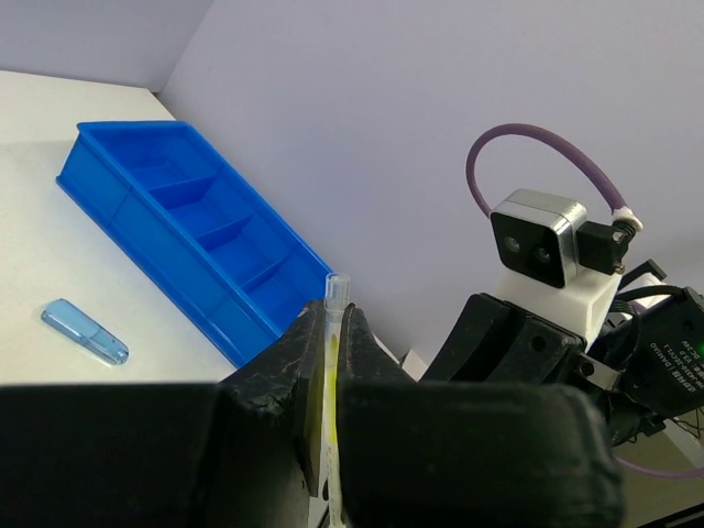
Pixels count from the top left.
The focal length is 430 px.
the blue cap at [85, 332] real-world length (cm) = 8.7
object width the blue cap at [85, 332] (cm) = 2.4
